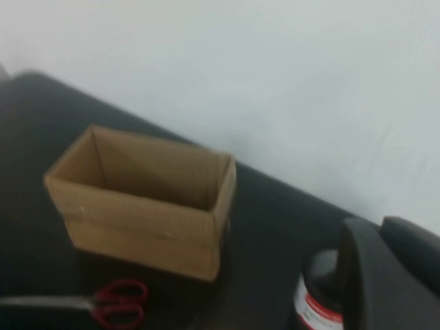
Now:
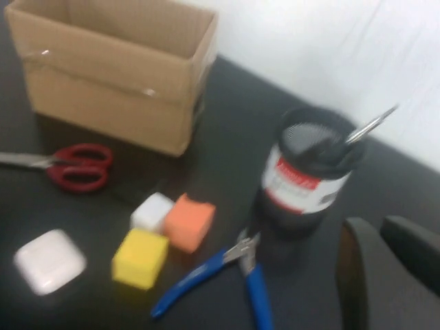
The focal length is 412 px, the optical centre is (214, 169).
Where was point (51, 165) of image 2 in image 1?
[93, 306]
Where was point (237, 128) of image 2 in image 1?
[264, 241]
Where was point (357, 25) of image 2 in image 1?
[368, 140]
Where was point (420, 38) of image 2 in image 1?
[433, 153]
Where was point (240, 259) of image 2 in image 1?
out of view
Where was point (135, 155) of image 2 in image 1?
[169, 285]
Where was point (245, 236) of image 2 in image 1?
out of view
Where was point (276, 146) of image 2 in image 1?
[301, 283]
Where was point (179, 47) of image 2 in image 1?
[201, 178]
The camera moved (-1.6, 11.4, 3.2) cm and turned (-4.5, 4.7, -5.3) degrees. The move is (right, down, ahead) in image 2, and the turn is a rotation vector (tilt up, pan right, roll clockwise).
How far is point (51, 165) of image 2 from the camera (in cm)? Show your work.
Match in image 1: (93, 306)
Lens distortion: small
With the camera's turn undone = (93, 306) rotated by (4.5, -4.7, 5.3) degrees = (48, 261)
Disparity in y = 261 − 165 = 96 px
Pixels from centre = 261 − 169 = 92 px
Depth = (focal length × move down − pixels from centre × move ahead) / disparity = (412 × 11.4 − 92 × 3.2) / 96 = (4696.8 − 294.4) / 96 = 4402.4 / 96 = 45.9 cm
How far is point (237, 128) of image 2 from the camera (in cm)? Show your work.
Match in image 1: (264, 241)
Lens distortion: small
With the camera's turn undone = (264, 241) rotated by (4.5, -4.7, 5.3) degrees = (224, 210)
Disparity in y = 210 − 128 = 82 px
Pixels from centre = 210 − 169 = 41 px
Depth = (focal length × move down − pixels from centre × move ahead) / disparity = (412 × 11.4 − 41 × 3.2) / 82 = (4696.8 − 131.2) / 82 = 4565.6 / 82 = 55.7 cm
